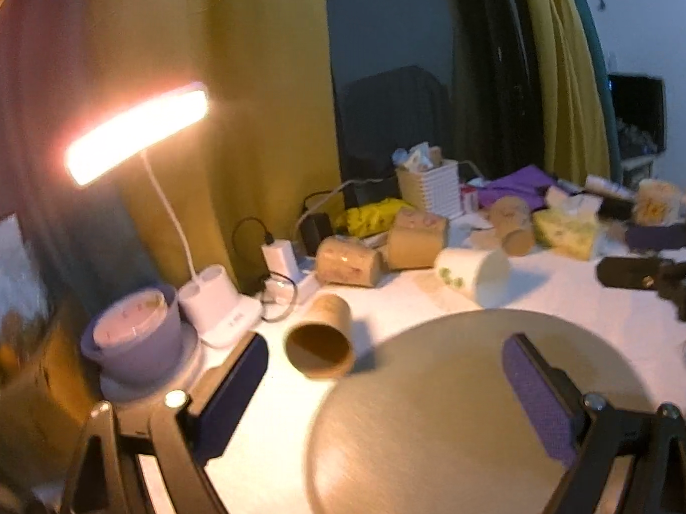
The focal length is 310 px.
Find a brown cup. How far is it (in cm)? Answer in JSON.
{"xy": [341, 262], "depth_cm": 43.8}
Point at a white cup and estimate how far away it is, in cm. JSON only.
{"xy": [477, 274], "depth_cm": 34.6}
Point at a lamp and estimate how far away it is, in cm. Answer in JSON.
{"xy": [211, 301], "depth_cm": 38.2}
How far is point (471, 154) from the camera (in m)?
1.232
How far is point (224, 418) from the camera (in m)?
0.073
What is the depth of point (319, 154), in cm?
45.9
